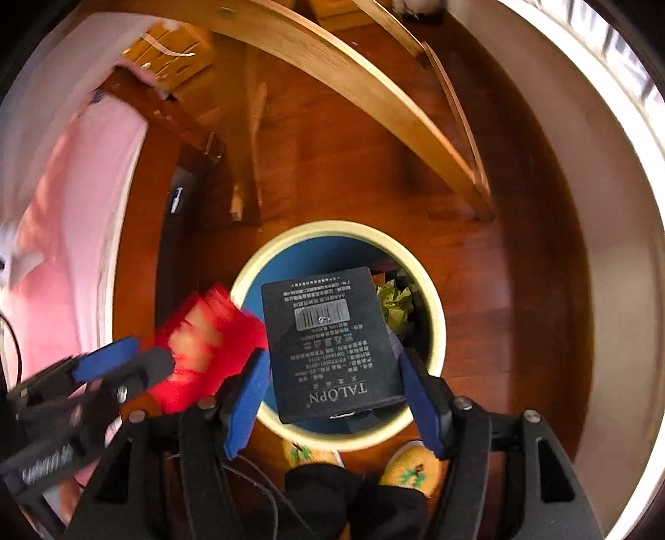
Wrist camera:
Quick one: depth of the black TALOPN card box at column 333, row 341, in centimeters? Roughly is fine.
Roughly 12 cm from the viewpoint.
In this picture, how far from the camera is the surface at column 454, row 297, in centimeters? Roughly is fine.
44 cm, roughly.
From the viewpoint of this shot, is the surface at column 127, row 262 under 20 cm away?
nope
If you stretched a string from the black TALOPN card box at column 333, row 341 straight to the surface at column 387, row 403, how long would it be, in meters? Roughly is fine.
Around 0.04 m, point to point.
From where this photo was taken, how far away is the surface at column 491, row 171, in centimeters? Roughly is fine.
Around 44 cm.
